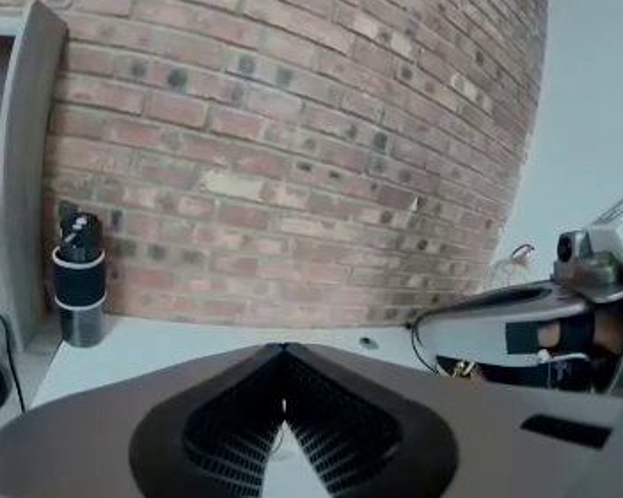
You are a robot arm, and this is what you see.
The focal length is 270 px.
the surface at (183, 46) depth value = 14 inches.
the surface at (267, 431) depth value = 4 inches.
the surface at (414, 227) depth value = 29 inches.
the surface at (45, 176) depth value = 14 inches.
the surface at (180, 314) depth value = 22 inches.
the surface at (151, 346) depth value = 19 inches.
